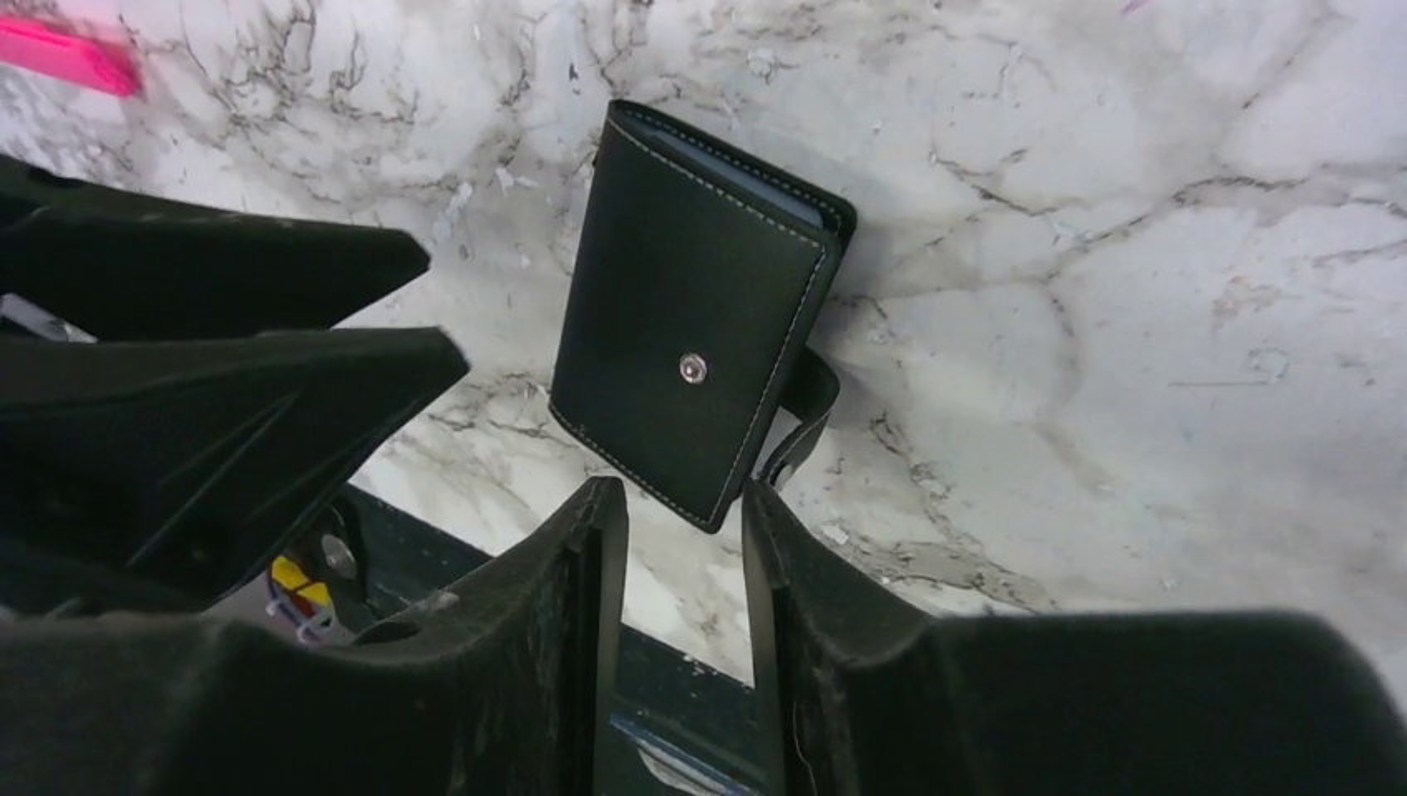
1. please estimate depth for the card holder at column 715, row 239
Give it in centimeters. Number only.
18.3
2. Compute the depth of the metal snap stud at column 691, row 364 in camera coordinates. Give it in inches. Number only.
7.9
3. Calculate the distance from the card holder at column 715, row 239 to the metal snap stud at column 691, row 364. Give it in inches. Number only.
1.4
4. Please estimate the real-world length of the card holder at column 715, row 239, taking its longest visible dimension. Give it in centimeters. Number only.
10.8
